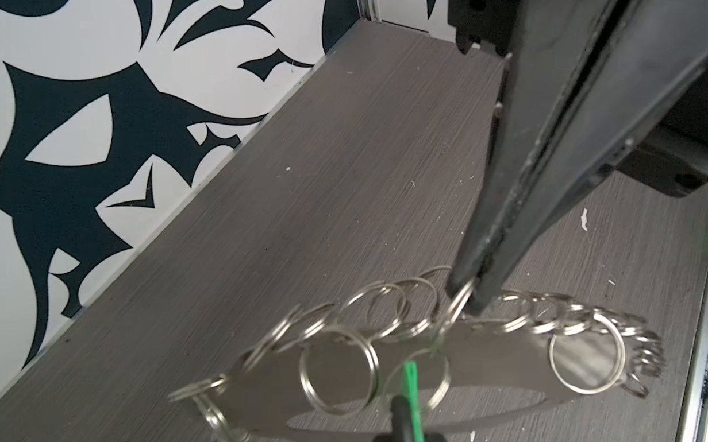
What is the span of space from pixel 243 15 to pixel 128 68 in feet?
0.681

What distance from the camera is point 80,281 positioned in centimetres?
61.0

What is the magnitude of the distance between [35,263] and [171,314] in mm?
177

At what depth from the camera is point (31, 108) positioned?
1.669 feet

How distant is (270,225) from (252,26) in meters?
0.337

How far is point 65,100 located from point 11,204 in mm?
131

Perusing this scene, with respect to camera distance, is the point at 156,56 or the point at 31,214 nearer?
the point at 31,214

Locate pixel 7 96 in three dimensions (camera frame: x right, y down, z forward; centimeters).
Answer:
(-37.6, -12.7, 48.9)

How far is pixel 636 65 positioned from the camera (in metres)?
0.075

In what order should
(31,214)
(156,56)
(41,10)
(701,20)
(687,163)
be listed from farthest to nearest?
(156,56)
(31,214)
(41,10)
(687,163)
(701,20)

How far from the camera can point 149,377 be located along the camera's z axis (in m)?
0.508

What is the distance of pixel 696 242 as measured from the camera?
435 mm

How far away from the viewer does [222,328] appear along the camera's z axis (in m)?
0.524

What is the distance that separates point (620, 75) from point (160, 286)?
61.2 cm

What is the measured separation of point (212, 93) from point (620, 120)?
68.9 cm

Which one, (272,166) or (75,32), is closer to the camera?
(75,32)

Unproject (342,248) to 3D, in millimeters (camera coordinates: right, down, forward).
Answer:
(-11, 37, 552)

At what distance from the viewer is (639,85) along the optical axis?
0.075 meters

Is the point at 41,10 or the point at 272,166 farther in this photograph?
the point at 272,166

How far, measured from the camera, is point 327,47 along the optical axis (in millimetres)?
860

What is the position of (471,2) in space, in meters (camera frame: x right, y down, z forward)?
(0.039, -0.066, 0.124)

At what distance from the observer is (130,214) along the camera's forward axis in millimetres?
635

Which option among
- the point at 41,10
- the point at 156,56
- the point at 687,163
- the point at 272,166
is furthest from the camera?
the point at 272,166
